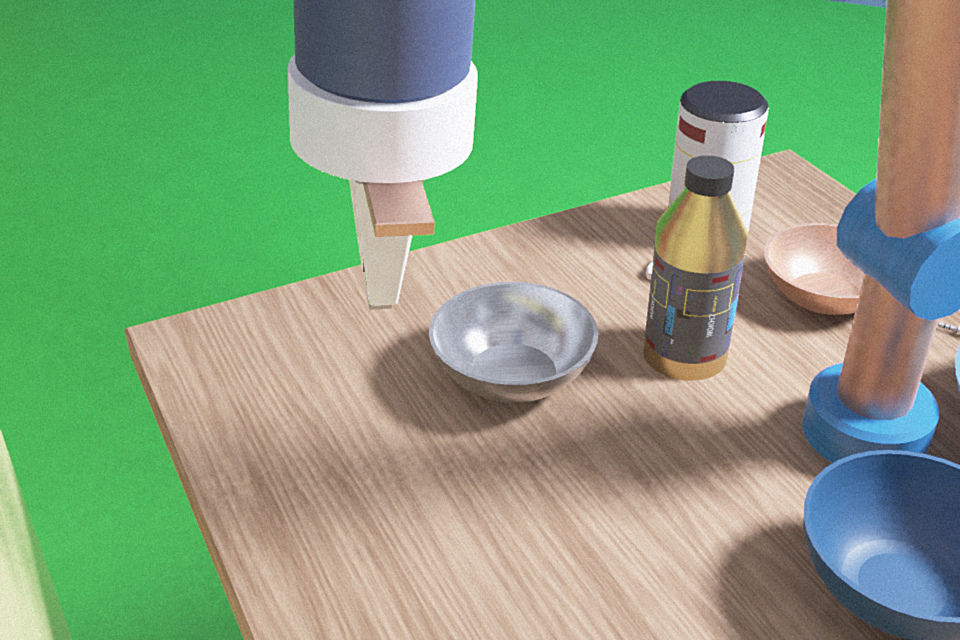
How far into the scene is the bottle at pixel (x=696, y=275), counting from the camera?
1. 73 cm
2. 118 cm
1. 73 cm
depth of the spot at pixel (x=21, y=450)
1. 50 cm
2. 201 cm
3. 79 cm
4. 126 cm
2. 201 cm
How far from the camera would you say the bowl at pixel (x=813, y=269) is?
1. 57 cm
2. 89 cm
2. 89 cm
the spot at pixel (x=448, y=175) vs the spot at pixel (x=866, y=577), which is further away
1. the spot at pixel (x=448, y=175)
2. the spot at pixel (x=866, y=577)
1. the spot at pixel (x=448, y=175)
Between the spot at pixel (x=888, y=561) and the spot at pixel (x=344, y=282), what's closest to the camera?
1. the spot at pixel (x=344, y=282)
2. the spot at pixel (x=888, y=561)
2. the spot at pixel (x=888, y=561)
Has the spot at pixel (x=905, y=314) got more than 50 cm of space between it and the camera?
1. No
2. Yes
2. Yes
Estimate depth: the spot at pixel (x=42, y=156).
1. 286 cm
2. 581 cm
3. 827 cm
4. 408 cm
1. 286 cm
